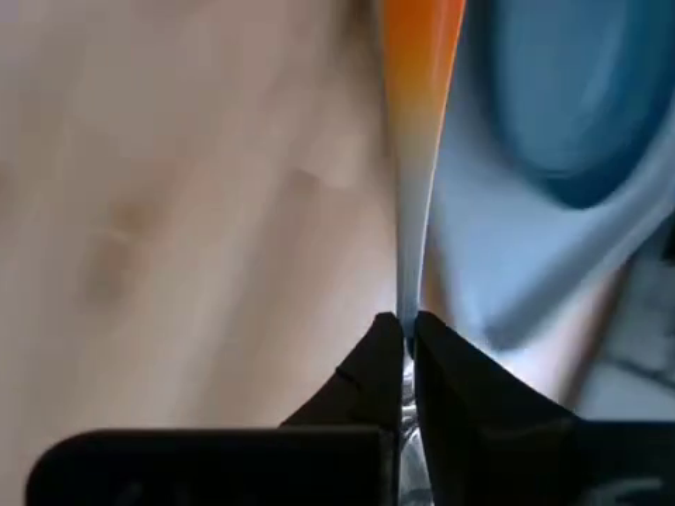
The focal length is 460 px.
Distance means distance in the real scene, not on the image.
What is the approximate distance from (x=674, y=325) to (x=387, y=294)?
3.08 m

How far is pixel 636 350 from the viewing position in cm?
262.8

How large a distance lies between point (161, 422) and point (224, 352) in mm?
43

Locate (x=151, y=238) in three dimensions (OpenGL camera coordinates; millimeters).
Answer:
(-78, 6, -196)

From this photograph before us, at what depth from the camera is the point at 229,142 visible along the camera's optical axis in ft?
0.67

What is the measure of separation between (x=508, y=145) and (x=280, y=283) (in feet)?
0.60

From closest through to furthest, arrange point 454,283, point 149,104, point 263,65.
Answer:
1. point 149,104
2. point 263,65
3. point 454,283

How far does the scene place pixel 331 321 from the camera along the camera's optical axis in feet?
0.86

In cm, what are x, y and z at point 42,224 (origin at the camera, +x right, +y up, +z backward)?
(-10.9, 1.1, -17.3)

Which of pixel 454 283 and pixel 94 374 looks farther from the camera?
pixel 454 283

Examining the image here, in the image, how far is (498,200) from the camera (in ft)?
1.04

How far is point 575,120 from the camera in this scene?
0.34m

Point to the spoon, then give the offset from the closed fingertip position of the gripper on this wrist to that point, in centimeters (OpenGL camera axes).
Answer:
(415, 167), offset (0.0, 3.7, 1.1)

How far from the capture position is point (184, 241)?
204mm

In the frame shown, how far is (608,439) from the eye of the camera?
3.4cm

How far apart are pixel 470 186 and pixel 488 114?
0.155ft

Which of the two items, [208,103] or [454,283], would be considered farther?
[454,283]

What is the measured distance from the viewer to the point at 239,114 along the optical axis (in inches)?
7.98
